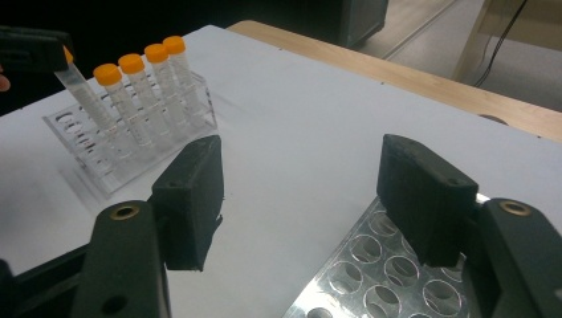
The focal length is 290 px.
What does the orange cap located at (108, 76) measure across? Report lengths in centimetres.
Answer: 2.0 cm.
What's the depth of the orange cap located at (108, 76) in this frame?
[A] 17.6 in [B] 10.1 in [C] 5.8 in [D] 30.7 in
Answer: B
